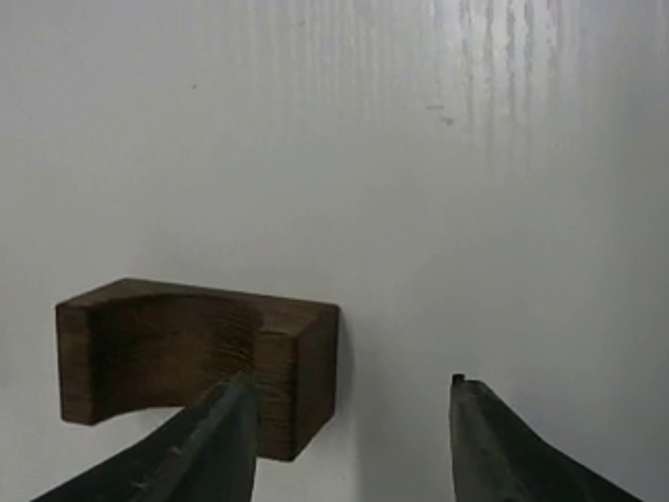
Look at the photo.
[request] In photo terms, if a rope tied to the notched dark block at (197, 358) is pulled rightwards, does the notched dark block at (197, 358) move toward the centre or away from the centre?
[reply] toward the centre
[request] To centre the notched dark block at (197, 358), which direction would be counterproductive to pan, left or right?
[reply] right
